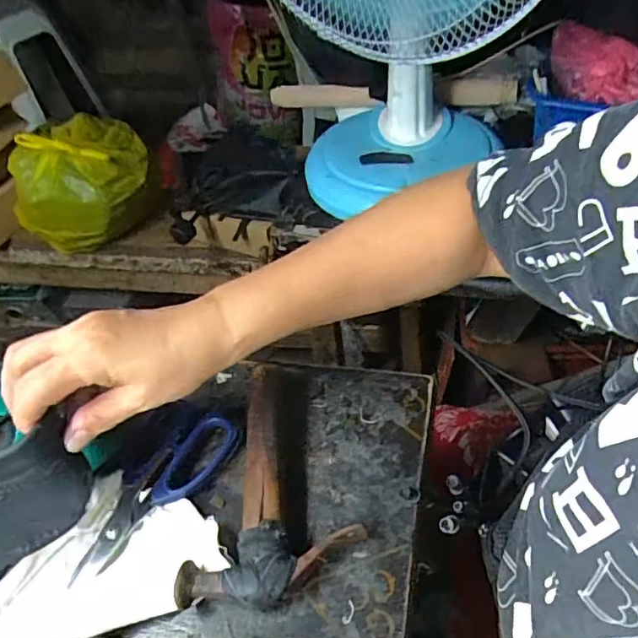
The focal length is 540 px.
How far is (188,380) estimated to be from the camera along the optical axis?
345 millimetres

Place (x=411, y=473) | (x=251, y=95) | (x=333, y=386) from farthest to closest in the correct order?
(x=251, y=95), (x=333, y=386), (x=411, y=473)

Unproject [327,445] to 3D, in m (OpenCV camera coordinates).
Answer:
(0.007, 0.099, 0.409)

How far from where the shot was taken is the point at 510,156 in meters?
0.356

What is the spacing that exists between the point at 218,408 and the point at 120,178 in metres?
0.739

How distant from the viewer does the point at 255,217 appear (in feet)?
3.133

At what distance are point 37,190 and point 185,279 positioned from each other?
27.6 cm

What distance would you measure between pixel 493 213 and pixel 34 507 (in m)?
0.343

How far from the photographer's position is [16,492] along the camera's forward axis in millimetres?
332

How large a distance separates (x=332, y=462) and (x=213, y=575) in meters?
0.114

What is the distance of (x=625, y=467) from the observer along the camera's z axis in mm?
235

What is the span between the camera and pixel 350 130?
2.703 feet

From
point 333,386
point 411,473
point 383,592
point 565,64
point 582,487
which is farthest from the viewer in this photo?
point 565,64

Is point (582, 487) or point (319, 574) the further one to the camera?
point (319, 574)

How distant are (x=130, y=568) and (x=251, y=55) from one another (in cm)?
186.5

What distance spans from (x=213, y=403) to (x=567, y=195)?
0.308 m

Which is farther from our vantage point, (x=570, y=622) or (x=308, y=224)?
(x=308, y=224)

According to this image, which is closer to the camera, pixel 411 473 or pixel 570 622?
pixel 570 622

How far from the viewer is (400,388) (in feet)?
1.432

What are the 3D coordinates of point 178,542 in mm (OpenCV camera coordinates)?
(-96, 154, 366)

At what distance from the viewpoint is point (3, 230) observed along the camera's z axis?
1.165 meters

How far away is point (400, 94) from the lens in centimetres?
75.2

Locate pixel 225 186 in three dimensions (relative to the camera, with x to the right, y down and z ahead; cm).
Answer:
(-15.0, -21.6, 95.0)
